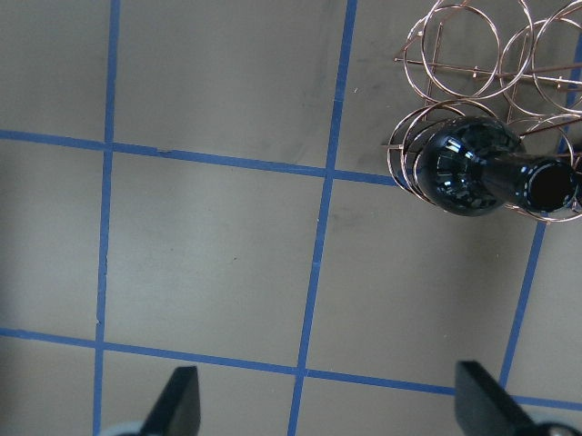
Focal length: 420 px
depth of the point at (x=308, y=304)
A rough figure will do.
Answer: 19 inches
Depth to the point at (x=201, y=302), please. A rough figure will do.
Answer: 19 inches
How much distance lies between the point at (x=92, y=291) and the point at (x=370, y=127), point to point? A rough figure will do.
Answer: 15 inches
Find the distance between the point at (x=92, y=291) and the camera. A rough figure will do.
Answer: 20 inches
